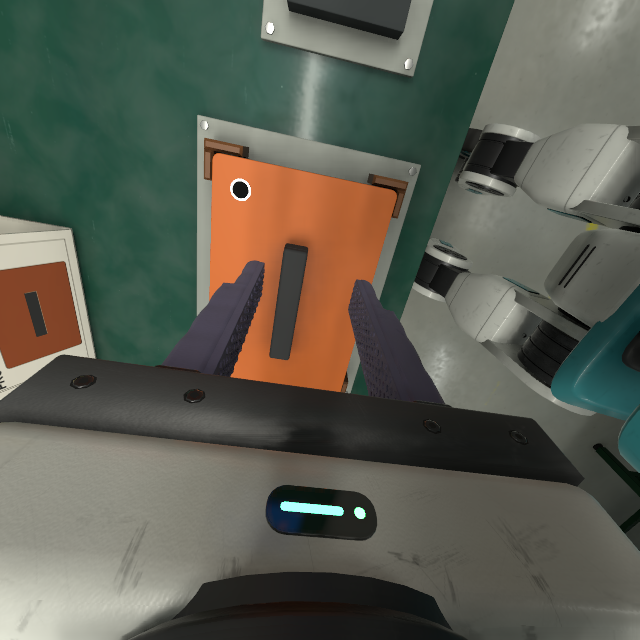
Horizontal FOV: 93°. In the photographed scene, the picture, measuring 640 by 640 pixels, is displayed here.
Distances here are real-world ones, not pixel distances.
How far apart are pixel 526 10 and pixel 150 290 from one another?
124.5 cm

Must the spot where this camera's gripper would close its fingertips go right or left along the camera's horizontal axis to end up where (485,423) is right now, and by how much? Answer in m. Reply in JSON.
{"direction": "right", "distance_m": 0.053}

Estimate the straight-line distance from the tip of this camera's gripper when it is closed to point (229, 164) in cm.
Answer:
13.7

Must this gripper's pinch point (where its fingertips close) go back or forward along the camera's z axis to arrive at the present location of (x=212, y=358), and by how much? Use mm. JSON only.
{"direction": "back", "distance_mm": 106}

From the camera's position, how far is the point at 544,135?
3.248ft

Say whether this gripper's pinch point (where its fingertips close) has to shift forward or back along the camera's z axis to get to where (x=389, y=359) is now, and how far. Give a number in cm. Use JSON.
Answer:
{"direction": "back", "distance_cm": 8.5}

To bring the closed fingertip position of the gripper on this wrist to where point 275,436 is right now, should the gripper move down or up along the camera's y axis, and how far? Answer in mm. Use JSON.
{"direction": "down", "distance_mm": 47}

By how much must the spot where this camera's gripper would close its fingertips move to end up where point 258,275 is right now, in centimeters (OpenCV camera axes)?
(-2.8, -0.3, -3.2)

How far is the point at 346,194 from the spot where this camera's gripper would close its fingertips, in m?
0.112

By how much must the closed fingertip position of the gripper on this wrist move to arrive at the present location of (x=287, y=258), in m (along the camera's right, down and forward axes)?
(-0.021, -0.032, 0.063)

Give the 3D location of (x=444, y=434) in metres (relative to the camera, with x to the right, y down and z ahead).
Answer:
(0.031, 0.028, 0.075)

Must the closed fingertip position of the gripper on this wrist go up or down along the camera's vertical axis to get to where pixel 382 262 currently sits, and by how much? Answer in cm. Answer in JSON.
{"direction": "up", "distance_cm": 4.1}

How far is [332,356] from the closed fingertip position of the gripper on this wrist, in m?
0.157

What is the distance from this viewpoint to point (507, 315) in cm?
54.1

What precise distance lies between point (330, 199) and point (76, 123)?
241 millimetres

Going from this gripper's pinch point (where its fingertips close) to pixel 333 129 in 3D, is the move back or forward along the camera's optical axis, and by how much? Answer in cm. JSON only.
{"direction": "forward", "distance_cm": 7.2}

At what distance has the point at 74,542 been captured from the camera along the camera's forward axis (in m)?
0.041

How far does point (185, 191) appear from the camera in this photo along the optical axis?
301 mm

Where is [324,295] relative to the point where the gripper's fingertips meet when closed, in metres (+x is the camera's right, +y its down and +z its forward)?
(0.013, -0.003, 0.105)

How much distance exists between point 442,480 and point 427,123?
0.312 metres
